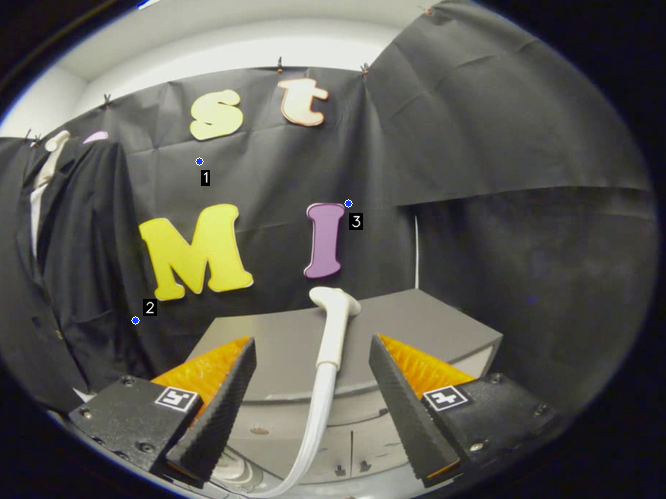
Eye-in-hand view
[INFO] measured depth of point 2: 55.8 cm.
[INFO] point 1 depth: 63.0 cm.
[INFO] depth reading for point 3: 78.4 cm.
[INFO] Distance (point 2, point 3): 91.2 cm.
